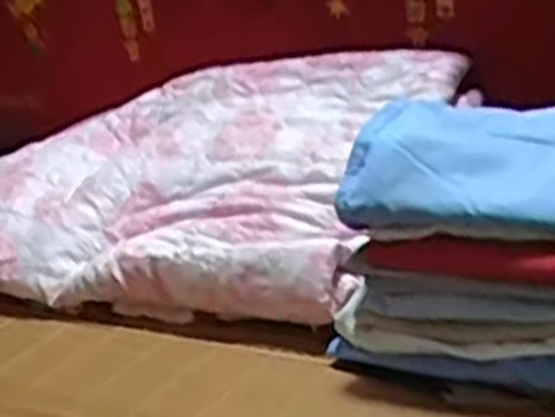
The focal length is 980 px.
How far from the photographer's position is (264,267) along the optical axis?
999 mm

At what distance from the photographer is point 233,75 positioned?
1355 mm

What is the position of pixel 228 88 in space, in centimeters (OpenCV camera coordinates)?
(-6.7, -16.3, 133.4)

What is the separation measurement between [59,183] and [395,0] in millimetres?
485

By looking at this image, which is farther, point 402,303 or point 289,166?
point 289,166

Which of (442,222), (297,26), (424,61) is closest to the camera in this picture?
(442,222)

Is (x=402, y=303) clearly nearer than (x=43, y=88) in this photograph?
Yes

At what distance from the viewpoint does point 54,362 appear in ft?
3.338

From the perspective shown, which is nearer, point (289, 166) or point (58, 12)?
point (289, 166)

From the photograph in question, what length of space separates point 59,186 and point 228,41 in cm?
31.7

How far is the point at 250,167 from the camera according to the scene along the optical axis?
1169mm

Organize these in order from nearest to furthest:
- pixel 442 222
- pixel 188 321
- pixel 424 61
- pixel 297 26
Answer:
pixel 442 222, pixel 188 321, pixel 424 61, pixel 297 26

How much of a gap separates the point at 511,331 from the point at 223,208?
432mm

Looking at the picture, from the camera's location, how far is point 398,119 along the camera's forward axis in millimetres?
923

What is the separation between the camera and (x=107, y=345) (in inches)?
40.13

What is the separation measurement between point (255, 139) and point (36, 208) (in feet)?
0.932

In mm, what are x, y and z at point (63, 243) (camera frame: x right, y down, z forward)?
(-256, 42, 1162)

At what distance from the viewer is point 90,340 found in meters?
1.027

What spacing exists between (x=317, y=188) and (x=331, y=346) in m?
0.212

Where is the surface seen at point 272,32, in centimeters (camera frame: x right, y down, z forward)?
(-0.7, -23.9, 133.7)

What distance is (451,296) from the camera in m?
0.820

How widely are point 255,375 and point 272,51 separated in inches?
21.70

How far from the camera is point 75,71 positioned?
1.570 meters
